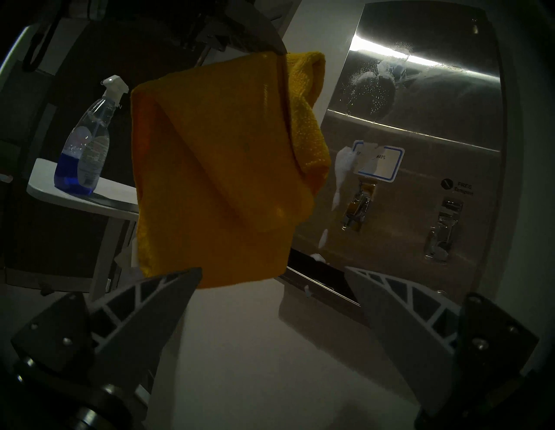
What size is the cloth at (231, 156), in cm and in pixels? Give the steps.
Real size ≈ 20.1 cm
Opposite edges: (226, 62), (238, 282)
Size in the image = √((238 − 226)² + (282 − 62)²) = 220 px
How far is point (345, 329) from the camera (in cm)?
33.7
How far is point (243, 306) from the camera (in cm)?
46.8
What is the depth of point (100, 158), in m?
0.421
